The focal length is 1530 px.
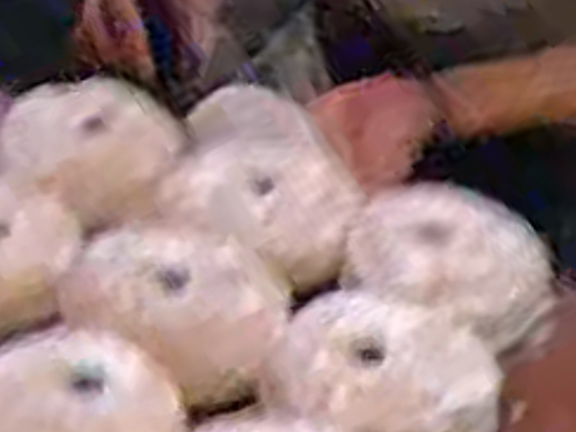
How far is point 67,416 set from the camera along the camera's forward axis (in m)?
0.547

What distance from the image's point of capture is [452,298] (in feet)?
2.050

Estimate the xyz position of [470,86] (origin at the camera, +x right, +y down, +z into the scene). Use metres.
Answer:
(0.113, -0.081, 0.963)

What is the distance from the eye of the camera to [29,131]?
721 millimetres

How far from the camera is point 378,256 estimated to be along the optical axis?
2.135 feet

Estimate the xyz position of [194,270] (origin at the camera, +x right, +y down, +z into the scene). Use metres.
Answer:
(-0.039, 0.022, 0.633)

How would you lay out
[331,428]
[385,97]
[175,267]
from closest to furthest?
[331,428] < [175,267] < [385,97]

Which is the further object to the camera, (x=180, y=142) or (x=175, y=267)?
(x=180, y=142)

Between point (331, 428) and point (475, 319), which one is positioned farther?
point (475, 319)

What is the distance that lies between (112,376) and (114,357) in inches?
0.45

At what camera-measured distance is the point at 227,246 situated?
0.650 meters

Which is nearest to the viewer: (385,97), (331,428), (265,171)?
(331,428)

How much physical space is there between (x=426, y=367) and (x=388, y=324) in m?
0.025

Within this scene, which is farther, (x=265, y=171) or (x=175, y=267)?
(x=265, y=171)

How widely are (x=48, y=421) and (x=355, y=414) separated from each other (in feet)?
0.373

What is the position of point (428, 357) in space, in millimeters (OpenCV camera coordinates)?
(54, 55, 600)

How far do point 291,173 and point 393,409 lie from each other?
0.538ft

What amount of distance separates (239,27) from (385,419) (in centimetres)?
43.1

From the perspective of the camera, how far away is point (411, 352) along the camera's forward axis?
59.9 centimetres

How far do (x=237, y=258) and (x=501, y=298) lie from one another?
110 mm

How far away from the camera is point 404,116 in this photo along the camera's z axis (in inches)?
38.70

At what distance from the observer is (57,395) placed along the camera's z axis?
553 mm

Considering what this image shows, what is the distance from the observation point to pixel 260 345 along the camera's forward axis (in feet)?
2.027
